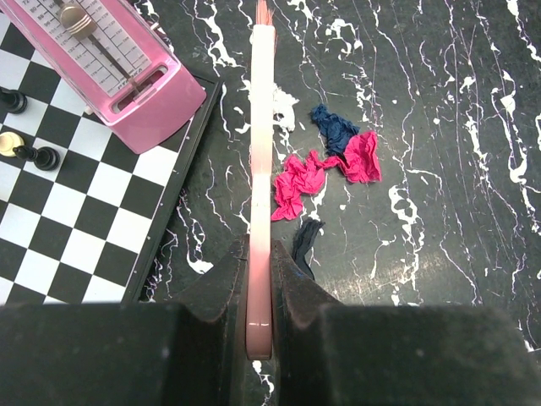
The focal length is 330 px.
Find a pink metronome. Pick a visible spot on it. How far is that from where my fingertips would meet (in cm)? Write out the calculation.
Where the fingertips would meet: pixel (260, 246), depth ≈ 14.9 cm
Pink metronome: pixel (110, 59), depth ≈ 22.7 cm
Forward = object depth - fingertip depth = 22.7 - 14.9 = 7.8 cm
Right of the fingertips ≈ -10.5 cm
Down from the fingertips ≈ -11.9 cm
Distance = sqrt(forward^2 + right^2 + down^2) = sqrt(7.8^2 + (-10.5)^2 + (-11.9)^2) = 17.7 cm
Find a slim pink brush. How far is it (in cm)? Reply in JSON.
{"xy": [260, 169], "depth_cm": 14.0}
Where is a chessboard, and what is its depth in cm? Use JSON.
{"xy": [68, 211], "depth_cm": 32.7}
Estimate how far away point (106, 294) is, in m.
0.32
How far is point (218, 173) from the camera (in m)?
0.35
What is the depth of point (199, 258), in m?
0.34
